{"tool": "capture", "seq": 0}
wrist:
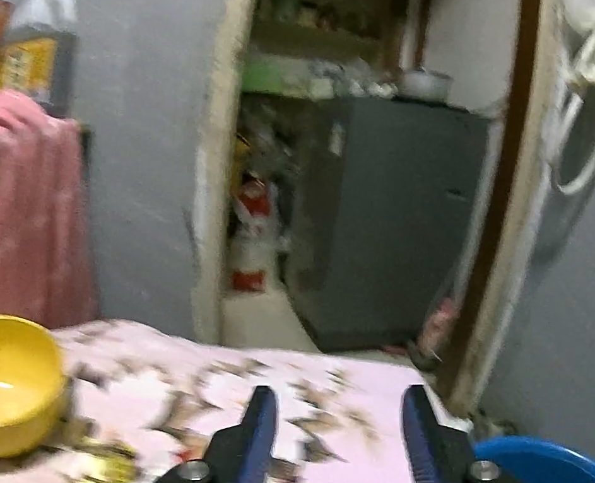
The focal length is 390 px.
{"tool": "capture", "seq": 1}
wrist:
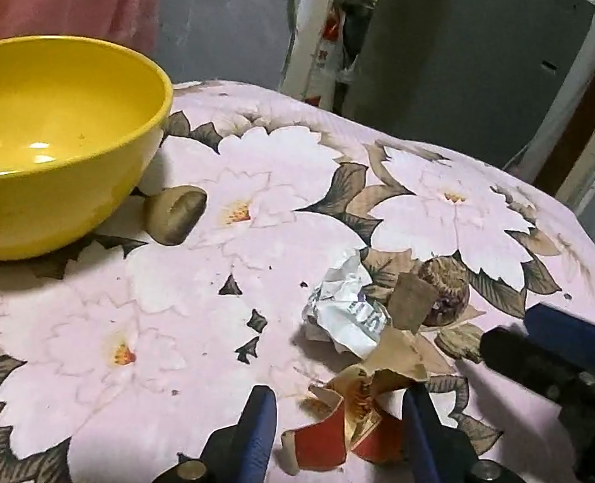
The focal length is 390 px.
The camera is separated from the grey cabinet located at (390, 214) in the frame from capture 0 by 115.4cm.
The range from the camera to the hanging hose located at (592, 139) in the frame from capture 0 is 68.9cm.
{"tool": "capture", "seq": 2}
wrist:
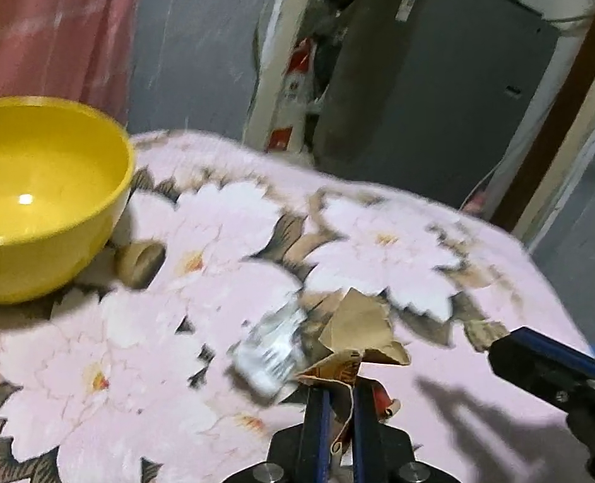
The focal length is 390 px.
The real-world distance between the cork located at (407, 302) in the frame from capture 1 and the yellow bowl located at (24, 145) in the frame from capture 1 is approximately 22.3cm.
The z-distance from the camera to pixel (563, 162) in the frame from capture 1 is 79.6cm.
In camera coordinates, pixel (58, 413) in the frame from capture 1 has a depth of 9.6cm.
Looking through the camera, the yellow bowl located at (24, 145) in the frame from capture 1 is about 18.0cm away.
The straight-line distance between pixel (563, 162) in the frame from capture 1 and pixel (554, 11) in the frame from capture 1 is 47.9cm.
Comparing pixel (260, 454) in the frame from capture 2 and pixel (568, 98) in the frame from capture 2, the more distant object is pixel (568, 98) in the frame from capture 2.
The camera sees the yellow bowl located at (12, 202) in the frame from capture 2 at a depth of 20.4cm.
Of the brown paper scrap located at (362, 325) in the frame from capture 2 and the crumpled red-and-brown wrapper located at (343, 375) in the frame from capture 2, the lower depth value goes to the crumpled red-and-brown wrapper.
